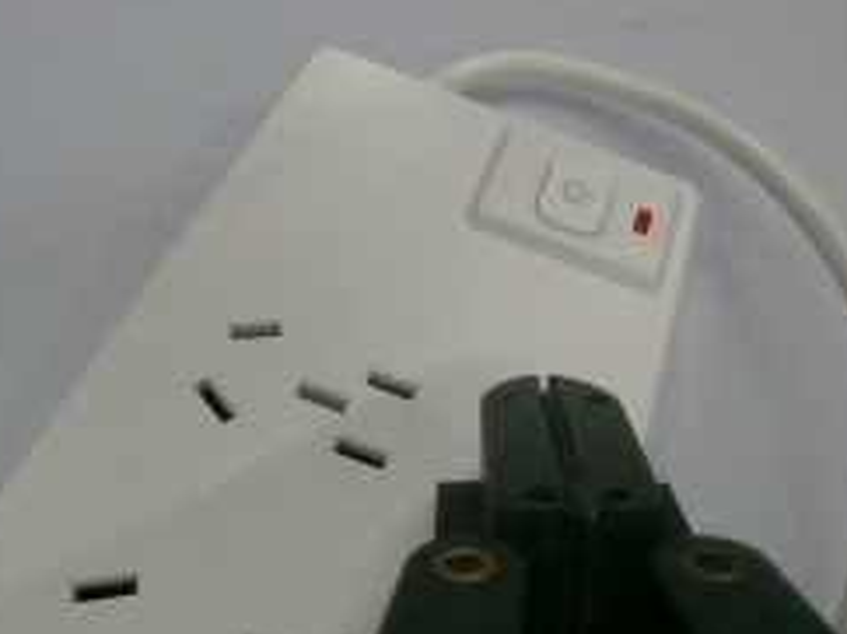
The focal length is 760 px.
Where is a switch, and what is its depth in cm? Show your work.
Location: (575, 194)
Edge pixels: (544, 188), (605, 204)
Apparent size = √((605 − 544)² + (204 − 188)²) = 63 px
Real size ≈ 1.2 cm
Distance = focal length × real size ÷ apparent size = 760 × 1.2 ÷ 63 = 14.5 cm
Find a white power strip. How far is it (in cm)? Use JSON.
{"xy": [425, 250], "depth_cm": 13.4}
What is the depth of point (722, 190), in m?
0.192
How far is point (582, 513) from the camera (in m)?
0.078
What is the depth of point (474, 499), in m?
0.089
